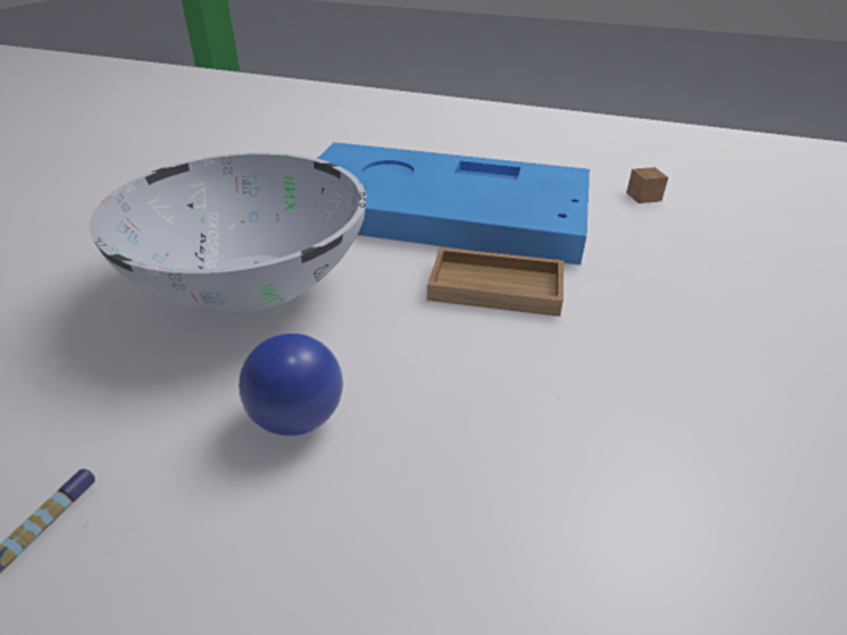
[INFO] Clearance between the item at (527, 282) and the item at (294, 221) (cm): 4.7
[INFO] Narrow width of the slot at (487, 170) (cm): 2.4
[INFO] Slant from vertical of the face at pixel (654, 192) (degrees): 0
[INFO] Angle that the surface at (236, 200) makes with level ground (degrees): 53
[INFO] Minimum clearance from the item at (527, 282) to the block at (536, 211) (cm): 1.6
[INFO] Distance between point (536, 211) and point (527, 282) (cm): 6.0
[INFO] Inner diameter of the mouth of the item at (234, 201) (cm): 13.1
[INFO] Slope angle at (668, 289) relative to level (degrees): 0
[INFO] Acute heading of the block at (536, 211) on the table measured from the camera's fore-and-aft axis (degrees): 77
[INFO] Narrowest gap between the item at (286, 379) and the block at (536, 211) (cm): 14.2
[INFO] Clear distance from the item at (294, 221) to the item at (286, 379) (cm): 2.9
